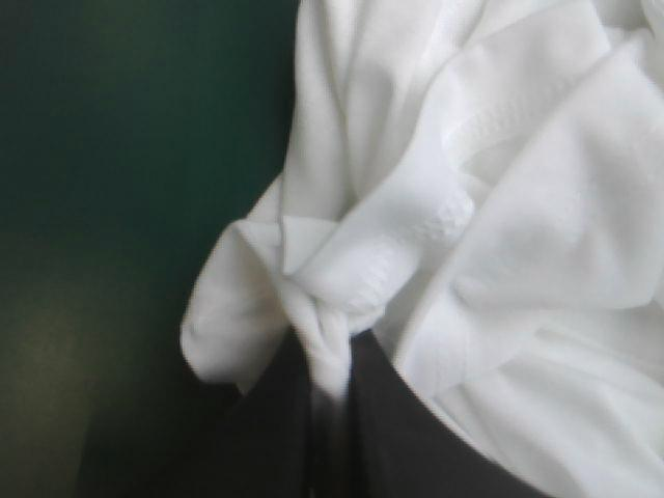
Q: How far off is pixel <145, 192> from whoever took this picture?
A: 135mm
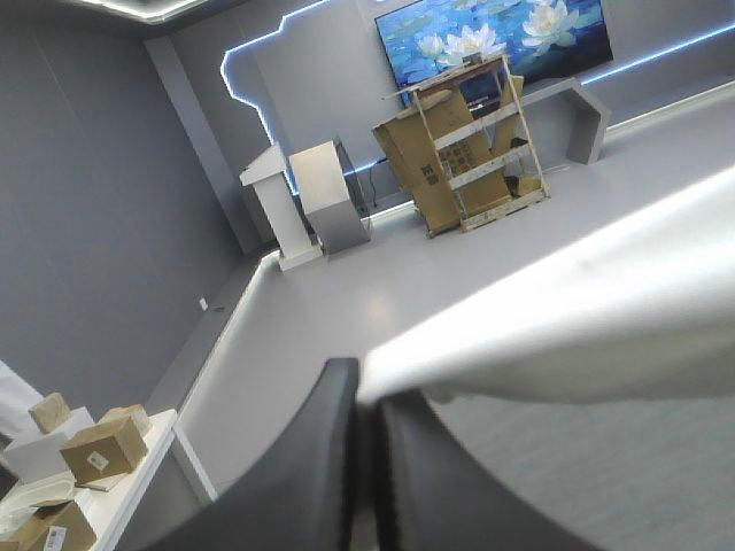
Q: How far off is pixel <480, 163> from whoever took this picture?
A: 4097mm
